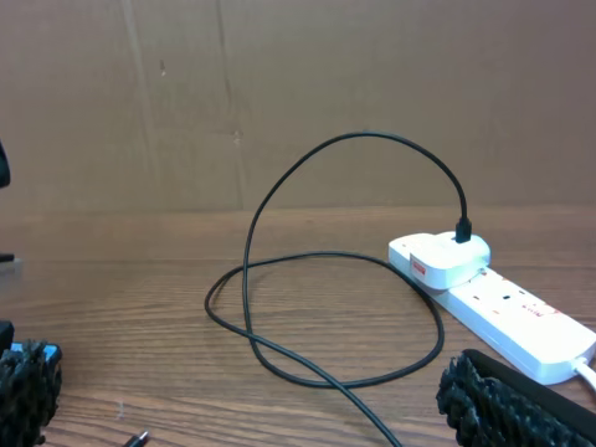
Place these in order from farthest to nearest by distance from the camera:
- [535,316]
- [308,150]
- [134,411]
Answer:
[308,150], [535,316], [134,411]

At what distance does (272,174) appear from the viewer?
0.624m

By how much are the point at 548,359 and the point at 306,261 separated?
26.1cm

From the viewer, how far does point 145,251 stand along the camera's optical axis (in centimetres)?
54.7

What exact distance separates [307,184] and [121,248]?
0.960 ft

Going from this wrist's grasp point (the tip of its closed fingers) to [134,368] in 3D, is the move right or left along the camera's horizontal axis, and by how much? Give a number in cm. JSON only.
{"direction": "left", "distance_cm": 13.8}

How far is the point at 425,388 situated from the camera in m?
0.319

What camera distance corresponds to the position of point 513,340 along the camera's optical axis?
0.327 metres

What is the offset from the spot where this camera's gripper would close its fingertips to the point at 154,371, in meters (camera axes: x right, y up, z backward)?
(-0.117, -0.096, -0.250)

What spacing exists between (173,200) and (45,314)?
28.7cm

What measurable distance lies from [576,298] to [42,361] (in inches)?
17.81

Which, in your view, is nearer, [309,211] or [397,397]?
[397,397]

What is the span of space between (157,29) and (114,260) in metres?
0.329

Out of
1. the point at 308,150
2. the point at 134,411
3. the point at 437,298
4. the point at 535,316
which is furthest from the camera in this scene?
the point at 308,150

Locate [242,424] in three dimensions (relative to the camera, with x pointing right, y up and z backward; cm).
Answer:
(-4.1, -14.9, -29.6)

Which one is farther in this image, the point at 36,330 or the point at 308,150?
the point at 308,150

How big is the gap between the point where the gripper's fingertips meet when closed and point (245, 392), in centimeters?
25.2

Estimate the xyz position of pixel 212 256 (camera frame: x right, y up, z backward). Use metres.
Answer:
(-0.113, -0.043, -0.524)

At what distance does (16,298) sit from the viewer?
45.9 centimetres

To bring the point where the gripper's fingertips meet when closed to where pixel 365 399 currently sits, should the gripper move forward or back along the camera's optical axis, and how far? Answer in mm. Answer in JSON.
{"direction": "forward", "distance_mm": 217}

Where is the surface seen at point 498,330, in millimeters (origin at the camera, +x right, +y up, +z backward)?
(159, -86, -338)

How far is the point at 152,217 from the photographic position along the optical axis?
64.9 centimetres

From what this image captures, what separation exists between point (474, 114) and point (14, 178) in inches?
29.95

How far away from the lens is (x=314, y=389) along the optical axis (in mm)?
322

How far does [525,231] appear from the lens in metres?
0.527

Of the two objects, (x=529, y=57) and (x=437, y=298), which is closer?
(x=437, y=298)

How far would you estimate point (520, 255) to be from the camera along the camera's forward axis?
0.477m
